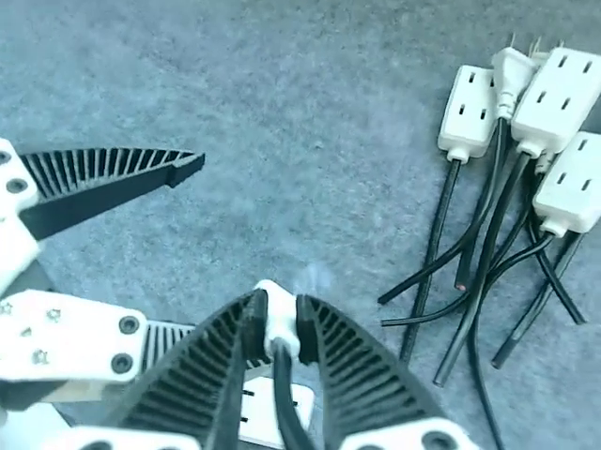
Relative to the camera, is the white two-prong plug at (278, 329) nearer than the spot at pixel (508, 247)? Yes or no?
Yes.
